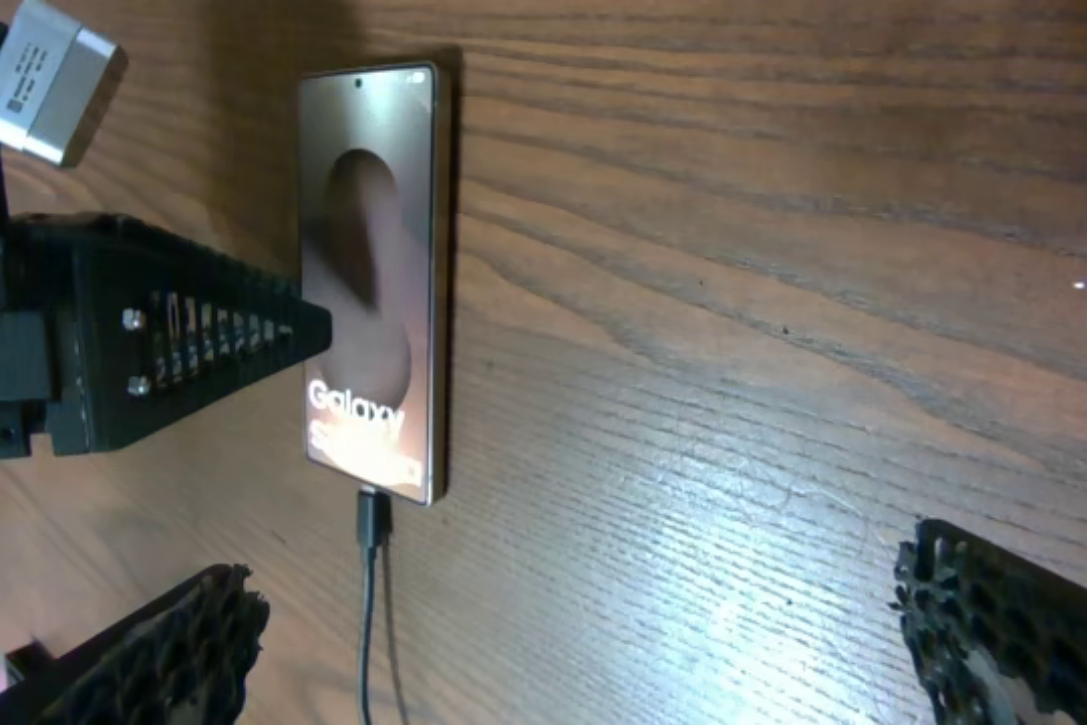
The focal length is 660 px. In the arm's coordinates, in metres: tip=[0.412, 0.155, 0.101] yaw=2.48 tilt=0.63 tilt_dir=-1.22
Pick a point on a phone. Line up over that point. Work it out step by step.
Phone: at (373, 109)
Where the gripper would land: (756, 447)
Offset right in the image: about -0.137 m
Offset up in the image: about 0.109 m
Image right, in the arm's axes = (cos(yaw), sin(yaw)) = (cos(2.48), sin(2.48)) = (-0.789, 0.614)
Image up, in the arm's axes = (-sin(yaw), cos(yaw)) = (-0.614, -0.789)
Move = offset right * image right + offset up * image up = -0.137 * (-0.789, 0.614) + 0.109 * (-0.614, -0.789) = (0.041, -0.170) m
Target = tip + move = (0.412, 0.155) + (0.041, -0.170) = (0.453, -0.015) m
Length of the move = sqrt(0.041^2 + (-0.170)^2) = 0.175 m
Lined up before moving (within 0.02 m)? 0.175 >= 0.02, so no
